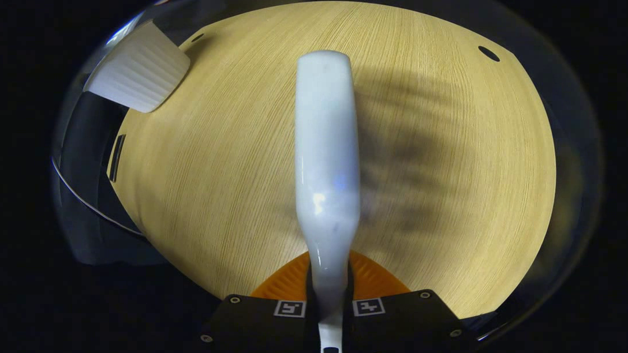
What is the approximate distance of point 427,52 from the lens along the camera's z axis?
0.164 m

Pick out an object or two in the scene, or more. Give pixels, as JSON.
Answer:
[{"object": "broom", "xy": [326, 153]}]

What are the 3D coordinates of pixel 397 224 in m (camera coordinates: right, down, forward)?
(0.079, 0.052, 0.158)

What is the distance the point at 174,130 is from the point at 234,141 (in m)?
0.141

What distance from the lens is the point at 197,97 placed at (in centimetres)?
22.0

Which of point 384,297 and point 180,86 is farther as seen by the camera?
point 180,86

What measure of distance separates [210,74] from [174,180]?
0.197 m

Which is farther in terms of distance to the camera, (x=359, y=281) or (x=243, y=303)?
(x=359, y=281)

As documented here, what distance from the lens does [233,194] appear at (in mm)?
189

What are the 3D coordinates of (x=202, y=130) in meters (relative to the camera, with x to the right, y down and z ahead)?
(-0.151, -0.070, 0.210)

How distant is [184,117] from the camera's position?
0.222m

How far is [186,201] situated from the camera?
205 mm

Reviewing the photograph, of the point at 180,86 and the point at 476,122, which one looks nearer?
the point at 476,122

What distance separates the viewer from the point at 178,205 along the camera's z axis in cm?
20.8

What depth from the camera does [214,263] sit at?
18.9cm

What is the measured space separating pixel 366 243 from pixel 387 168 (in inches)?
3.34

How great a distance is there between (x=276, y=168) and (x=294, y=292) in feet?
0.436

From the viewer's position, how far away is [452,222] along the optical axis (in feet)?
0.477
